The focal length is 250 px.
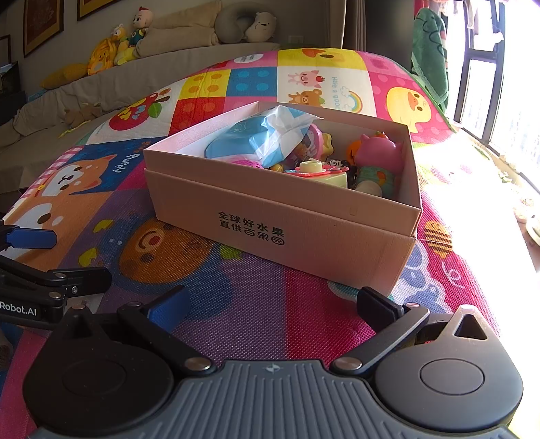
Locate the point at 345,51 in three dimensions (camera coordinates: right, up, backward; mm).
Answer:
(185, 420, -517)

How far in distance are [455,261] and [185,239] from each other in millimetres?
227

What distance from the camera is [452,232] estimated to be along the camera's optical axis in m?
0.204

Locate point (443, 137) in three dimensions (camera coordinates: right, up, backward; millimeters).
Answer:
(369, 179, -432)

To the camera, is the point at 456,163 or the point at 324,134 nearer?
the point at 324,134

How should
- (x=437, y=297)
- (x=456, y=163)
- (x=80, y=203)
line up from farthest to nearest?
(x=456, y=163)
(x=80, y=203)
(x=437, y=297)

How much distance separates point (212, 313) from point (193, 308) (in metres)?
0.013

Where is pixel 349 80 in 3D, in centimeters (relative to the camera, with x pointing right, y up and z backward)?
(16.6, 29.4, -46.4)

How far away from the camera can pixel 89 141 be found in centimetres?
42.2

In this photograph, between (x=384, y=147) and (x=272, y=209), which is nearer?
(x=272, y=209)

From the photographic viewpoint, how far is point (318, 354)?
122 mm

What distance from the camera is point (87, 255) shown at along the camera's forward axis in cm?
18.0

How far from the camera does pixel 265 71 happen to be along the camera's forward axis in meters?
0.480

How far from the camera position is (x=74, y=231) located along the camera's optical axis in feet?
0.676

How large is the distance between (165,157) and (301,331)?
149mm

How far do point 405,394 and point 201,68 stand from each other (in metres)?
1.332

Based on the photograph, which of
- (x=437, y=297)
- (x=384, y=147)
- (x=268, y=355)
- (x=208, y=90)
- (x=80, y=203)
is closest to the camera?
(x=268, y=355)

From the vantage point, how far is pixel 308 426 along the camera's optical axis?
0.117 ft

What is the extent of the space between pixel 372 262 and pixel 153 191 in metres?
0.172

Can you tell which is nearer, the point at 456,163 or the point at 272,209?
the point at 272,209

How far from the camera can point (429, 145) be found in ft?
1.349

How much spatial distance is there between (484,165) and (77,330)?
0.575 metres

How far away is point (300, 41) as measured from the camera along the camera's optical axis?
1.098m
